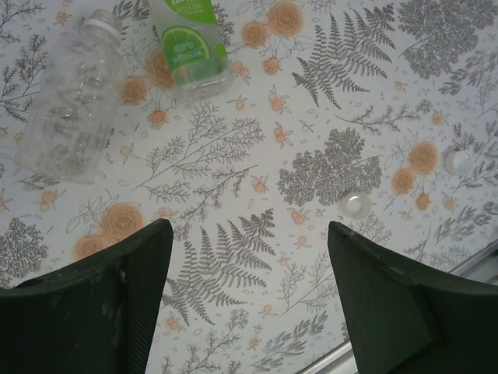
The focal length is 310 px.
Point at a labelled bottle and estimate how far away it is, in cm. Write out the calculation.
Pixel: (185, 23)
Opposite edges: (165, 52), (220, 34)
Apparent span = √((220 - 165)² + (52 - 34)²) = 58 px
Real span ≈ 5.4 cm
Depth = focal length · real span / apparent span = 310 · 5.4 / 58 = 28.9 cm
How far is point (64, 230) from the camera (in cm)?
31.3
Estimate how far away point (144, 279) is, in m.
0.108
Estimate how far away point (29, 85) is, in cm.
30.4
